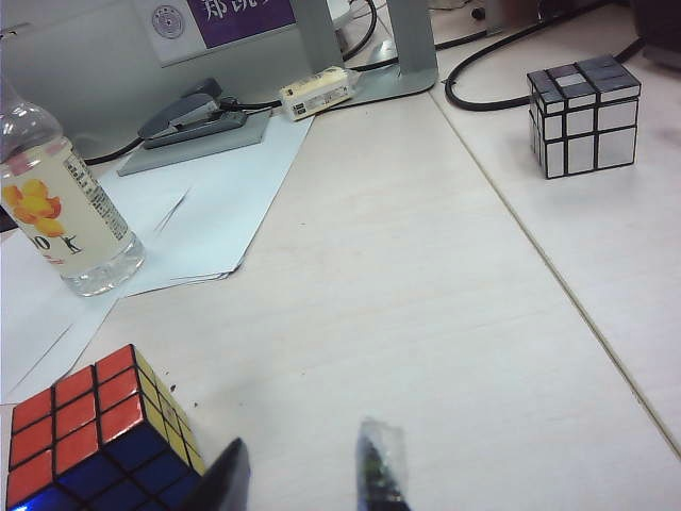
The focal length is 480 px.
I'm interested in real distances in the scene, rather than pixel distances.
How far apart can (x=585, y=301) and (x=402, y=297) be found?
97mm

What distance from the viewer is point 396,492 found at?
0.201 meters

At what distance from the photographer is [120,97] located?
61.5cm

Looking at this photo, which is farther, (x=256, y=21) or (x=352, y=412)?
(x=256, y=21)

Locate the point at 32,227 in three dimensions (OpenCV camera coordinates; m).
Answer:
(-0.222, -0.019, 0.344)

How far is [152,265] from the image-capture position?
0.396m

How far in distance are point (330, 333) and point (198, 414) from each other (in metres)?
0.083

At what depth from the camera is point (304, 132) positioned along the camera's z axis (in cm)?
52.7

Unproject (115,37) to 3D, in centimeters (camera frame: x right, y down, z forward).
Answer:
(-27.2, -25.4, 57.2)

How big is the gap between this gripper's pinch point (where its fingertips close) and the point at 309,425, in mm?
150

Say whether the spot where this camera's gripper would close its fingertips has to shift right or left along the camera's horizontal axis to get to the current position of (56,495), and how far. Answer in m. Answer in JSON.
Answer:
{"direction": "left", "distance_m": 0.100}

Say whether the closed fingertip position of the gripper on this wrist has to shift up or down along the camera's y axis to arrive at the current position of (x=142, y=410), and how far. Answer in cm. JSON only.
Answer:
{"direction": "down", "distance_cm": 2.5}

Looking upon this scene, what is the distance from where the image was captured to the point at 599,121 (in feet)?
1.013

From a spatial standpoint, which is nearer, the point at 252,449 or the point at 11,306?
the point at 252,449

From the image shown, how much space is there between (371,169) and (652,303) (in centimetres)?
24.5

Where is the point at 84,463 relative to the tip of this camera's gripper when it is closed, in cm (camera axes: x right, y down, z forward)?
(-9.1, 4.2, 8.8)

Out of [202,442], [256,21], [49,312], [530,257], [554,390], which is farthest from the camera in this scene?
[256,21]

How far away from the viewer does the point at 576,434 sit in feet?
0.654

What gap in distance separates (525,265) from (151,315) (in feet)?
0.829

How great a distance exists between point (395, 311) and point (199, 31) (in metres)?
0.456

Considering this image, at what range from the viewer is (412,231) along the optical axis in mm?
337

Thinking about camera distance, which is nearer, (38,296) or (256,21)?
(38,296)

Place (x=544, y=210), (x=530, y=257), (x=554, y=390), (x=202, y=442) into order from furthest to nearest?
(x=544, y=210), (x=530, y=257), (x=202, y=442), (x=554, y=390)

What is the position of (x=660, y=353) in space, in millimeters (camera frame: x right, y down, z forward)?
(140, 45, 217)

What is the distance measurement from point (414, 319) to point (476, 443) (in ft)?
0.262

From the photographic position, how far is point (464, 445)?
0.209 m

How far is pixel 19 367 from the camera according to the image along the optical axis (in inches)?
13.29
